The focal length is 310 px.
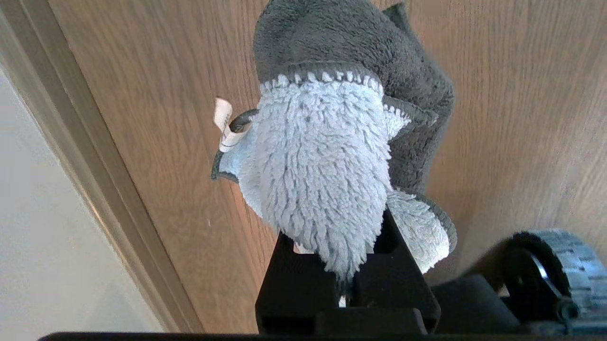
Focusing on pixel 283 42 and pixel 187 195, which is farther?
pixel 187 195

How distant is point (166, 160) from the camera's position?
1.360 feet

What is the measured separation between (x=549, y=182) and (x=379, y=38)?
1.519 feet

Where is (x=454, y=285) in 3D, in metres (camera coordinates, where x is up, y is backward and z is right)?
(-0.172, -0.484, 0.237)

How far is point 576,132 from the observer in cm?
39.8

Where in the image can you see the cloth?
[319, 151]

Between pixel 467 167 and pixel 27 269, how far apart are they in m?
0.516

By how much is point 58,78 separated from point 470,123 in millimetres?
471

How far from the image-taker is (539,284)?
41.7 centimetres

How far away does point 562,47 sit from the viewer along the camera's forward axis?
0.340m

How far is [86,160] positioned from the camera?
351 millimetres

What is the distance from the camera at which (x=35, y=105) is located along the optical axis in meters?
0.298

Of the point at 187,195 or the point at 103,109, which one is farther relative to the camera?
the point at 187,195

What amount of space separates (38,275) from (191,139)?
208 millimetres

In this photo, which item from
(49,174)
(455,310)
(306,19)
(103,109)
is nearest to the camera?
(306,19)

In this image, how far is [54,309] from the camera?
1.048 feet

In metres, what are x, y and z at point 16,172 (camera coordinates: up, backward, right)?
(0.004, -0.281, -0.260)

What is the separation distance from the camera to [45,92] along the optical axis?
0.304 metres
